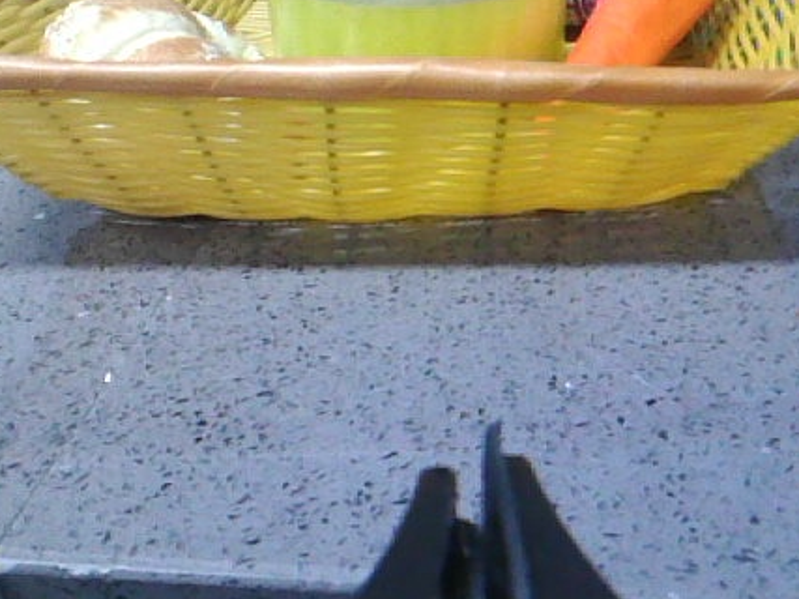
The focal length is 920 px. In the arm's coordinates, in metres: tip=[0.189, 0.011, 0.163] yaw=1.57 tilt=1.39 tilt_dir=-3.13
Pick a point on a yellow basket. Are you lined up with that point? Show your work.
Yellow basket: at (410, 154)
Spot straight below the gripper: below the image
Offset right in the image: about -0.018 m
Offset up in the image: about 0.154 m
Image right, in the arm's axes = (cos(yaw), sin(yaw)) = (cos(1.57), sin(1.57)) = (0.001, 1.000)
Image up, in the arm's axes = (-sin(yaw), cos(yaw)) = (-1.000, 0.001)
Move = offset right * image right + offset up * image up = -0.018 * (0.001, 1.000) + 0.154 * (-1.000, 0.001) = (-0.154, -0.018) m
Goal = tip + move = (0.189, 0.011) + (-0.154, -0.018) = (0.035, -0.007) m
Length of the move = sqrt((-0.154)^2 + (-0.018)^2) = 0.155 m
Lined up (within 0.02 m)? 0.155 >= 0.02, so no
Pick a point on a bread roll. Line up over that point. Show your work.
Bread roll: at (143, 30)
Spot straight below the gripper: below the image
Offset right in the image: about -0.099 m
Offset up in the image: about 0.199 m
Image right, in the arm's axes = (cos(yaw), sin(yaw)) = (cos(1.57), sin(1.57)) = (0.001, 1.000)
Image up, in the arm's axes = (-sin(yaw), cos(yaw)) = (-1.000, 0.001)
Move = offset right * image right + offset up * image up = -0.099 * (0.001, 1.000) + 0.199 * (-1.000, 0.001) = (-0.199, -0.099) m
Goal = tip + move = (0.189, 0.011) + (-0.199, -0.099) = (-0.010, -0.088) m
Length of the move = sqrt((-0.199)^2 + (-0.099)^2) = 0.222 m
Lined up to begin with (within 0.02 m)? 0.222 >= 0.02, so no
